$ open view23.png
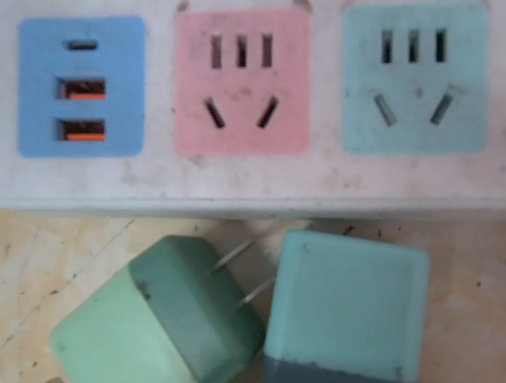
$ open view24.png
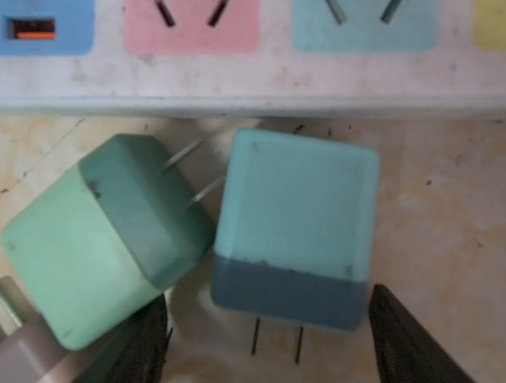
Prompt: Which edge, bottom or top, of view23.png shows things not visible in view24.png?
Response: top

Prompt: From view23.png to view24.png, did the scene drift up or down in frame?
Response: up

